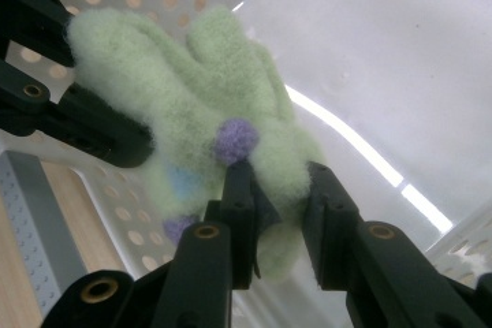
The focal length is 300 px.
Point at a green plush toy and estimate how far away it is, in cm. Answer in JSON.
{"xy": [202, 92], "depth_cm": 9.4}
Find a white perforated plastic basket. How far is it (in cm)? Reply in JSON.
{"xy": [406, 71], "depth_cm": 15.9}
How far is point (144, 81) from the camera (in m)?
0.091
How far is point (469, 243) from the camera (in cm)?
12.3
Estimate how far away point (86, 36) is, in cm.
9.6
